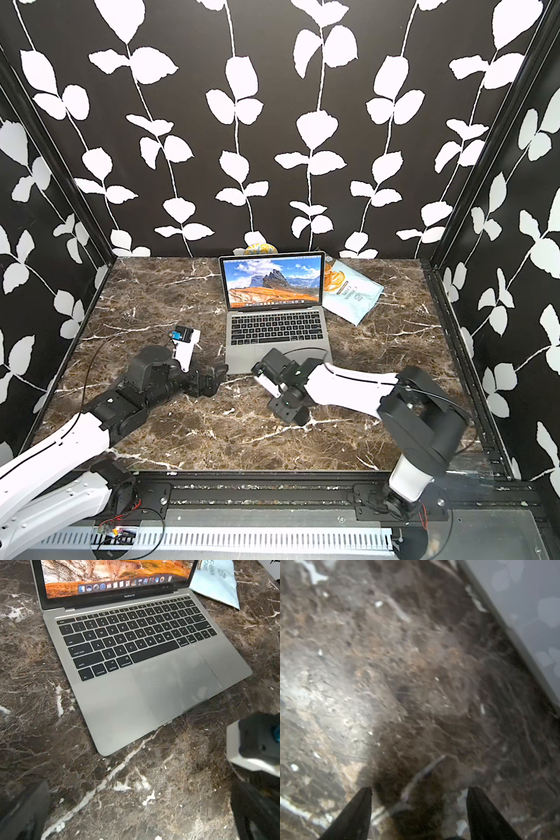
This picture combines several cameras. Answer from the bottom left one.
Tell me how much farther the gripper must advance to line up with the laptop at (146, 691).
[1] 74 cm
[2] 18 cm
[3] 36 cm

2

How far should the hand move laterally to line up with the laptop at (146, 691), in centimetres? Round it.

1 cm right

